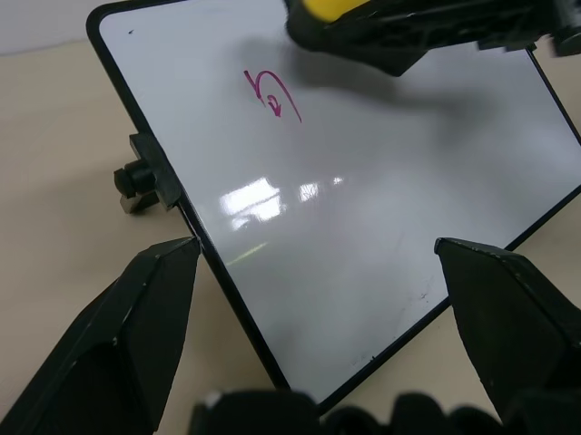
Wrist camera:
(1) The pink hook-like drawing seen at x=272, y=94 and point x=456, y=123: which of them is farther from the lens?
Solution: point x=456, y=123
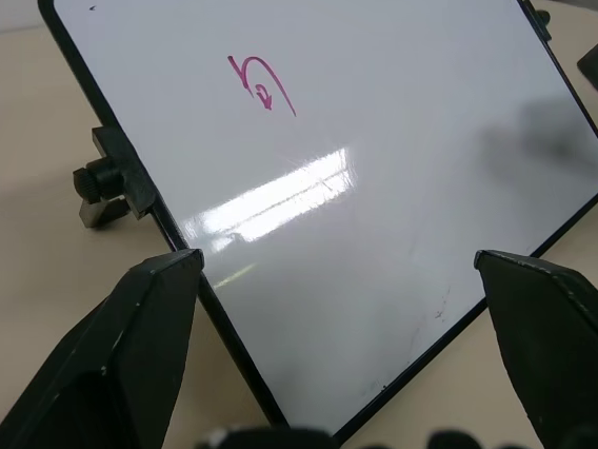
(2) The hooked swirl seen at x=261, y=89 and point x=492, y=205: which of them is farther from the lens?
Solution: point x=492, y=205
